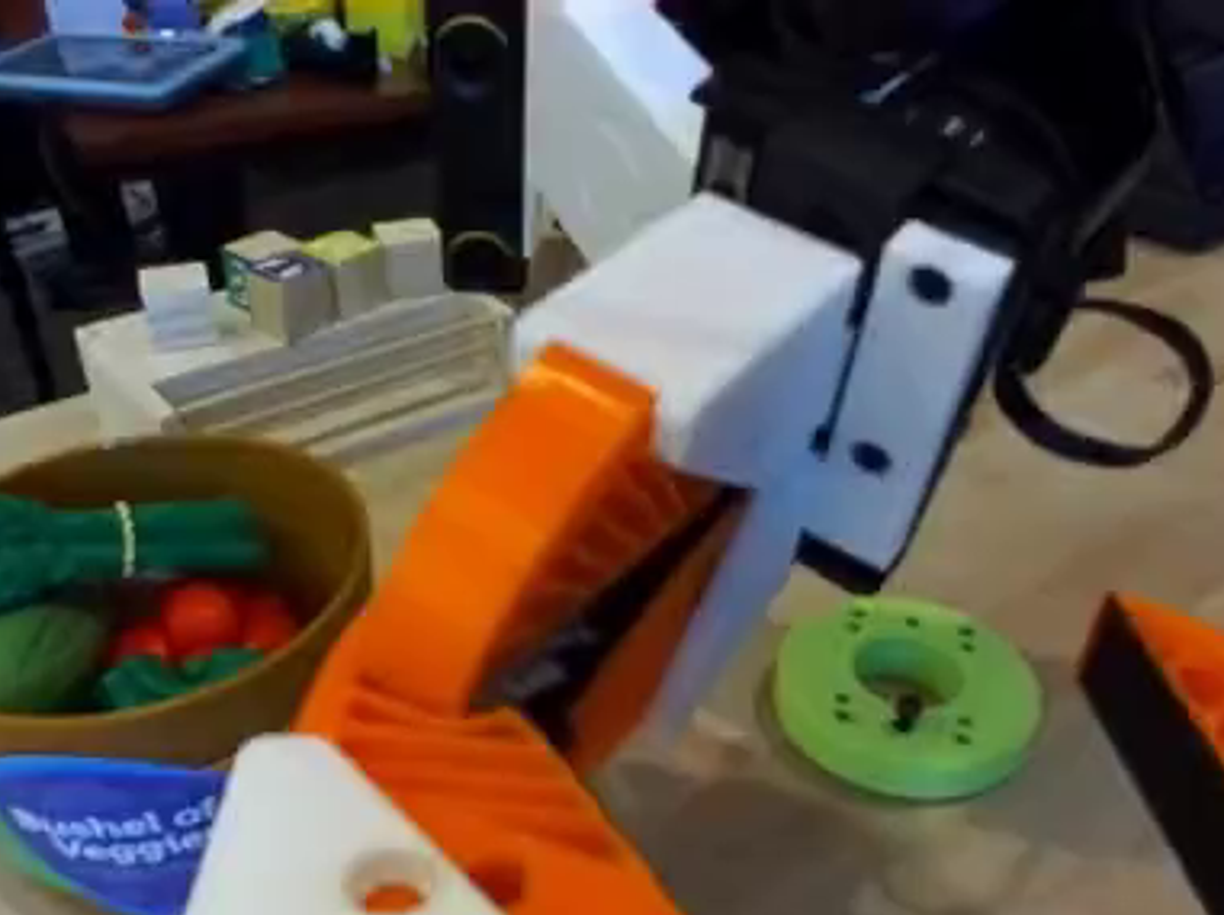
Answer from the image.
how wide the green disc is (centimetres)? Leave out the unit.

8.7

What depth would a depth sensor at the camera report for the green disc (centimetres)? Leave out the unit.

42.1

